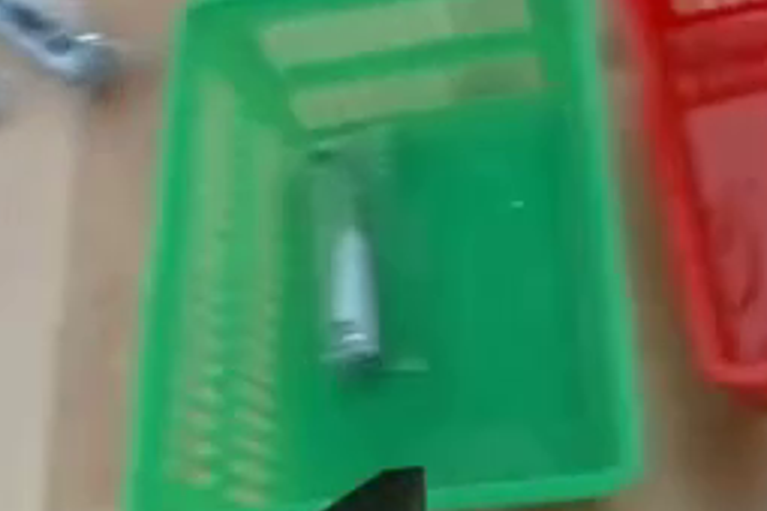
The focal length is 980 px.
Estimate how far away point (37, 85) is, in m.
0.346
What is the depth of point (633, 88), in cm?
30.4
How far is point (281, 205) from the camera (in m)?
0.295
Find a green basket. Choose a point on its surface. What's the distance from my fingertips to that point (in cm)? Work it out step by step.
Where the fingertips would meet: at (617, 504), depth ≈ 10.9 cm
Green basket: at (419, 49), depth ≈ 28.3 cm
Ahead = object depth − fingertip depth = 28.3 − 10.9 = 17.4 cm
Right of the fingertips ≈ -4.0 cm
Down from the fingertips ≈ -10.2 cm
Total distance = √(ahead² + right² + down²) = √(17.4² + (-4.0)² + (-10.2)²) = 20.6 cm
